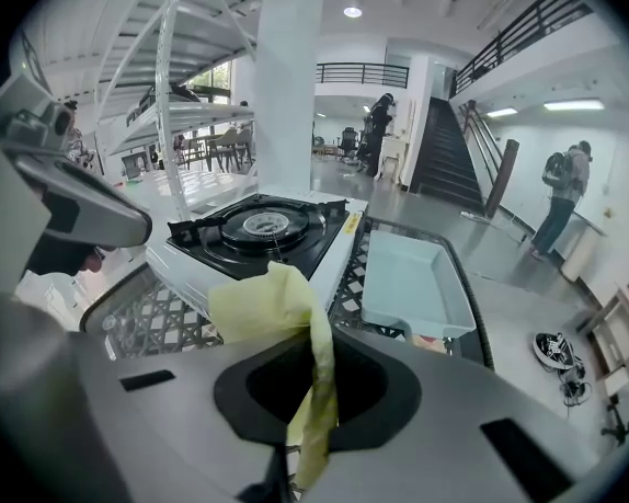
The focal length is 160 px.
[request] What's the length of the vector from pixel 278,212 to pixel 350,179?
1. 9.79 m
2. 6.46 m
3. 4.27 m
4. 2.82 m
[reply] 4
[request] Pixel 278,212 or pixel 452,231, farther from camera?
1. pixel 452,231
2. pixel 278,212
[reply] 1
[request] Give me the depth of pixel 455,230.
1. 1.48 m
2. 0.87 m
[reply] 1
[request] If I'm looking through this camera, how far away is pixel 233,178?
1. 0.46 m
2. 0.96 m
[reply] 2
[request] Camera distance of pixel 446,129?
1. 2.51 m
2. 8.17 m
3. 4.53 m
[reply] 1
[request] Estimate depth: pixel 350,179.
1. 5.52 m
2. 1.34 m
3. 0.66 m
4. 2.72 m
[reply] 4
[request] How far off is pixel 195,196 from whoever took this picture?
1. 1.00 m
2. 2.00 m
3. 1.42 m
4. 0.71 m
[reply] 4
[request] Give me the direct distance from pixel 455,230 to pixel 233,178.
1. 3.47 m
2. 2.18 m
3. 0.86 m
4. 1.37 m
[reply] 2
